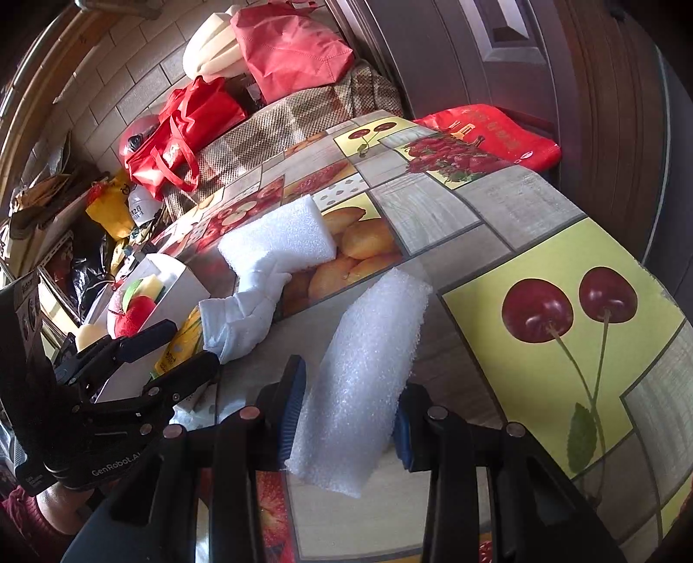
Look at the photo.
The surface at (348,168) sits 30.0 centimeters from the camera.
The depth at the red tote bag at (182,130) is 49.3 centimeters.
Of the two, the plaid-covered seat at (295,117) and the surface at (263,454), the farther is the plaid-covered seat at (295,117).
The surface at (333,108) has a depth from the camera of 50.3 centimeters.
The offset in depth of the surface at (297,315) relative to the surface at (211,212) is -27.8 centimeters.
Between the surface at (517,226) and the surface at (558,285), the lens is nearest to the surface at (558,285).
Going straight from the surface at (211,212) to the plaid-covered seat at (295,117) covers 30.4 centimeters.
